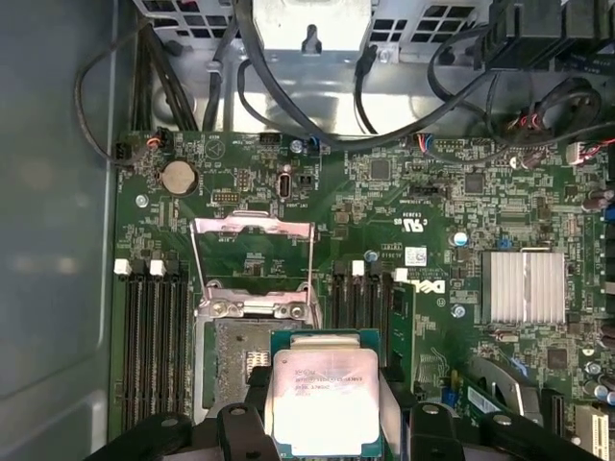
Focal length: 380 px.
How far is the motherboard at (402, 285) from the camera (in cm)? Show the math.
Real size ≈ 29.9 cm
Edge pixels: (114, 285), (604, 286)
Size in the image = √((604 - 114)² + (286 - 285)²) = 490 px
Depth = focal length · real size / size in the image = 380 · 29.9 / 490 = 23.2 cm
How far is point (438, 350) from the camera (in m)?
0.230
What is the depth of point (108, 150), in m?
0.226
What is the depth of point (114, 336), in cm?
22.9
